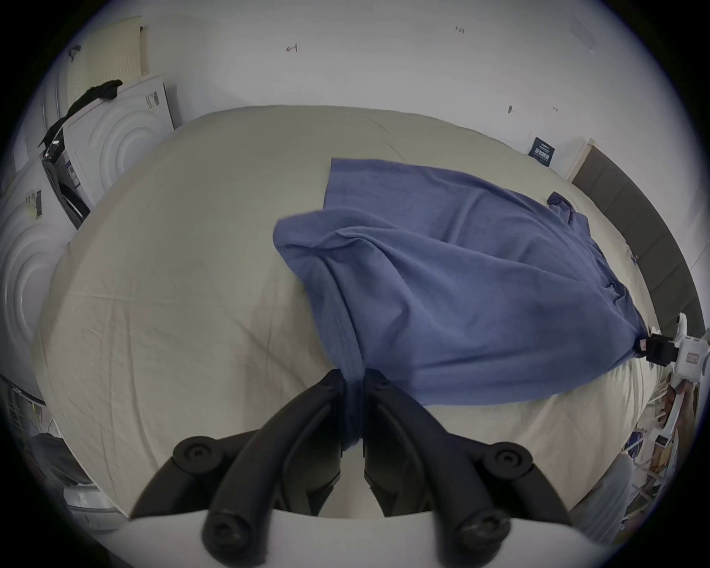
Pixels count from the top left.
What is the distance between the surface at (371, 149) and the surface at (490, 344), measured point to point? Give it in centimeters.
35.2

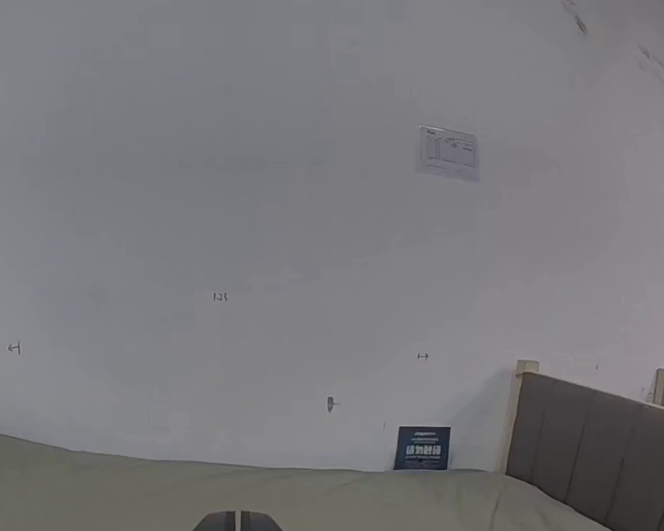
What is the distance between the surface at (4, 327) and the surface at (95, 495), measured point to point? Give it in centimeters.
66.8

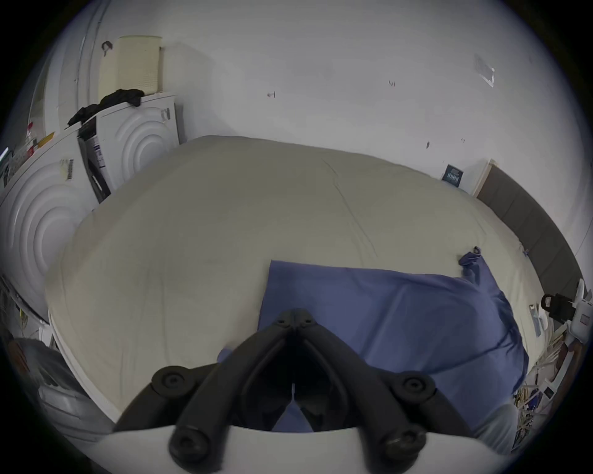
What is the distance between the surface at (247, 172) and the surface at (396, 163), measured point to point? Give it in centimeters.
92.3

